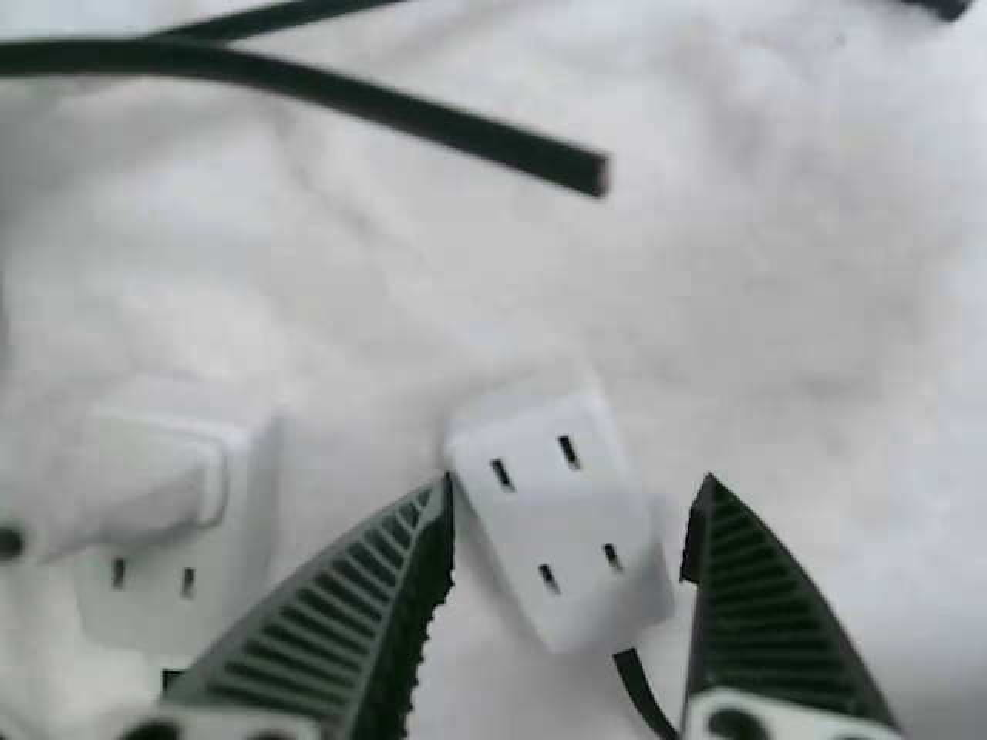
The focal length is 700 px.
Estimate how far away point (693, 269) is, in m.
0.118
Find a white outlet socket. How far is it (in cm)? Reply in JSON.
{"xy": [165, 597], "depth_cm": 12.4}
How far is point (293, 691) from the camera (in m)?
0.080
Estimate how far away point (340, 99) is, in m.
0.108
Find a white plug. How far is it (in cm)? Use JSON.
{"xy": [535, 455], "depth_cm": 12.0}
